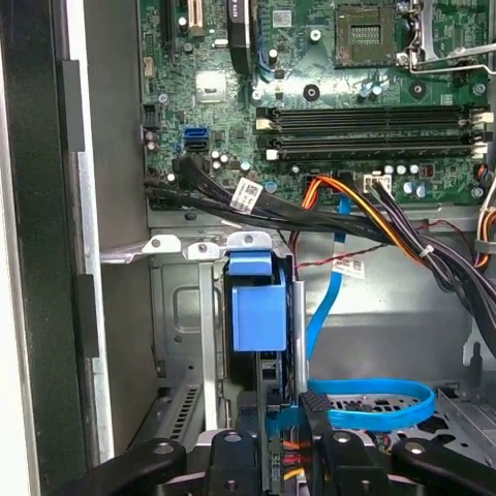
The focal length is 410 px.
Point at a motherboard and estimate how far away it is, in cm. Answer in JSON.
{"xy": [287, 92], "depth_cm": 29.1}
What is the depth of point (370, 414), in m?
0.162
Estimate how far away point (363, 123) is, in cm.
28.6
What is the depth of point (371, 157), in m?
0.284
